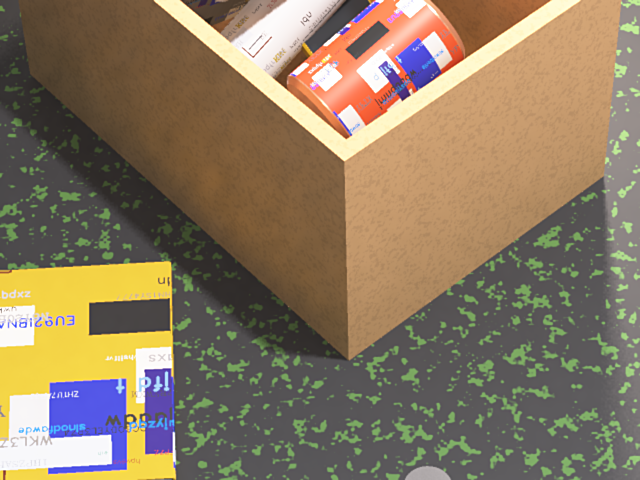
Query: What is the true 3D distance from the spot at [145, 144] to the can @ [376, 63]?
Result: About 0.23 m
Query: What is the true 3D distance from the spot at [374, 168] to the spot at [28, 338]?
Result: About 0.31 m
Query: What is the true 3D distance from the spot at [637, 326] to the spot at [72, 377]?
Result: About 0.41 m
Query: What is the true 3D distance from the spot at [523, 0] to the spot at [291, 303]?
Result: About 0.28 m
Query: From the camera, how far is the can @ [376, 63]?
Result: About 1.76 m
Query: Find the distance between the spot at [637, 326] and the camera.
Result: About 1.85 m
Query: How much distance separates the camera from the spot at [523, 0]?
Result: About 1.87 m
